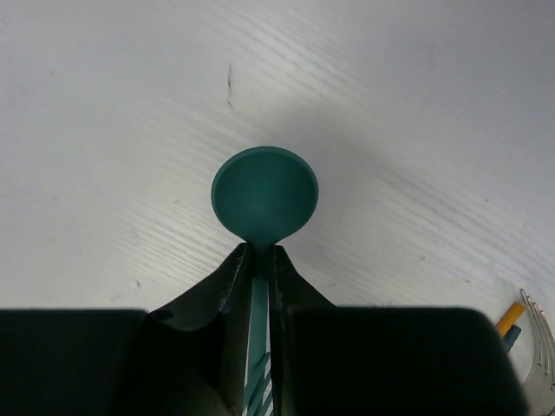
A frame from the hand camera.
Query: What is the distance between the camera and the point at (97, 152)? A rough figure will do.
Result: about 168 millimeters
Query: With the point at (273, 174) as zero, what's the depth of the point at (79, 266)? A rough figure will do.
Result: about 61 millimeters
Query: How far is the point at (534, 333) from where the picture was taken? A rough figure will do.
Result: about 173 millimeters
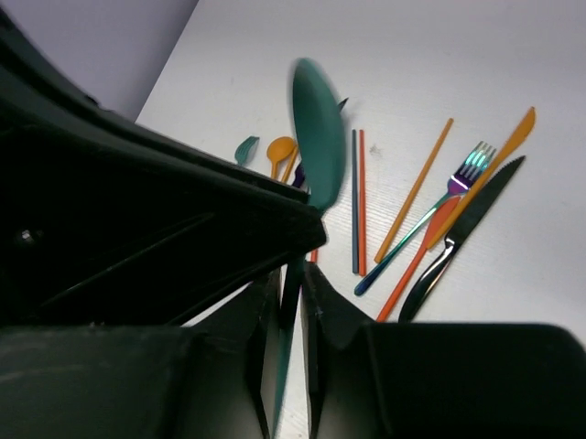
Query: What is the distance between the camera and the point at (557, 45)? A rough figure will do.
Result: about 388 millimeters
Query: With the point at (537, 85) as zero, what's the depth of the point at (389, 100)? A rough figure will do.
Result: about 73 millimeters
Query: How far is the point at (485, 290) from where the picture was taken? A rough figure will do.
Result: about 345 millimeters
